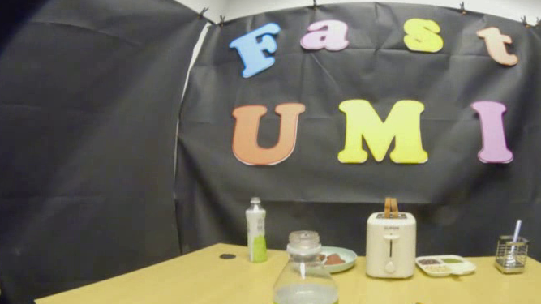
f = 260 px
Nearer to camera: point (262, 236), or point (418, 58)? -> That would be point (262, 236).
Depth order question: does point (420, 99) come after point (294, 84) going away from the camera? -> nope
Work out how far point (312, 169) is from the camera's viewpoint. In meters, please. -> Roughly 0.94 meters from the viewpoint.
